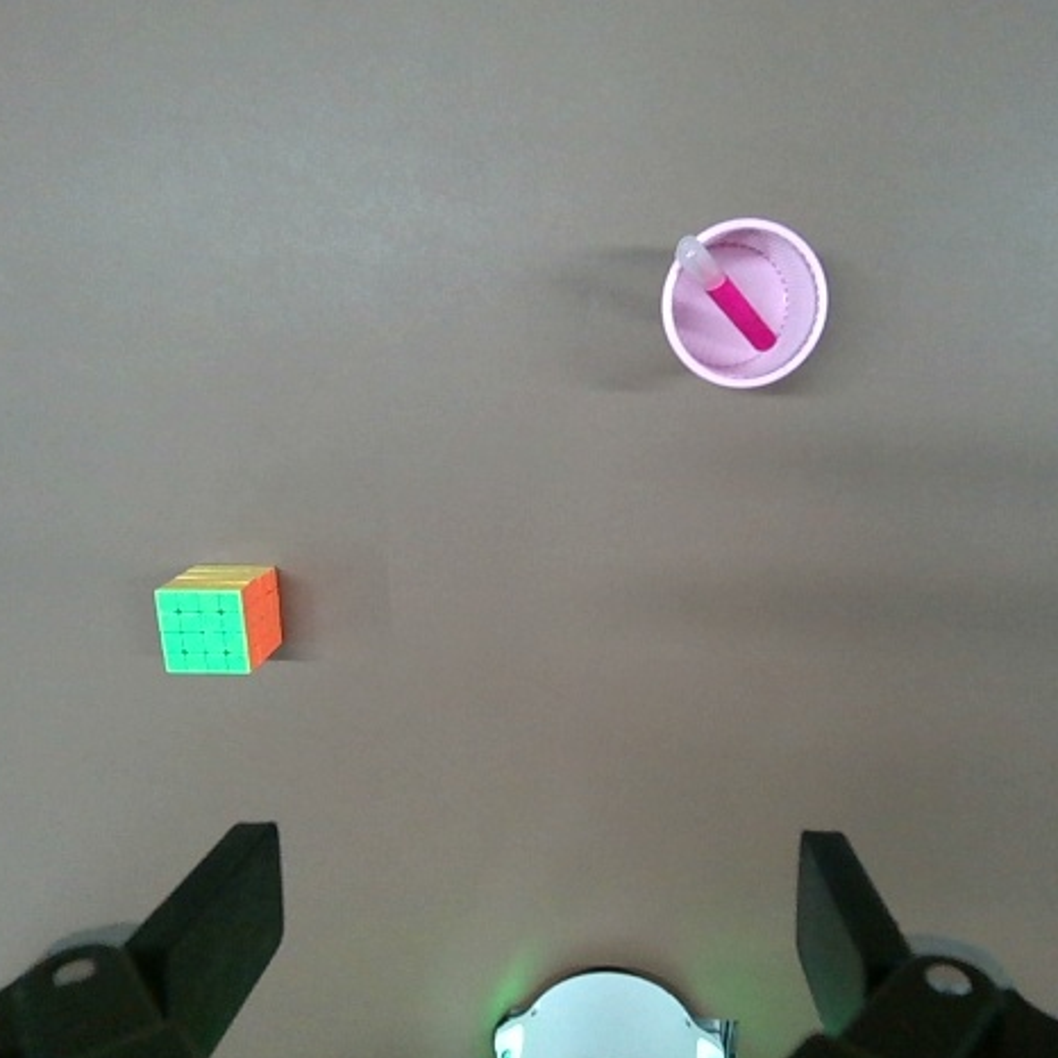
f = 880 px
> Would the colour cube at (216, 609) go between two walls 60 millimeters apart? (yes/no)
no
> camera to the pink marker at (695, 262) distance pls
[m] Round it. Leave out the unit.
0.46
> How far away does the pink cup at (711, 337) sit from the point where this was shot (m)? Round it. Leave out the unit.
0.57
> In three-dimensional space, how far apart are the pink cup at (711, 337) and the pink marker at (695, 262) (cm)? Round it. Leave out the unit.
11
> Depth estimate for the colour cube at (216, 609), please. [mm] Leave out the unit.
578
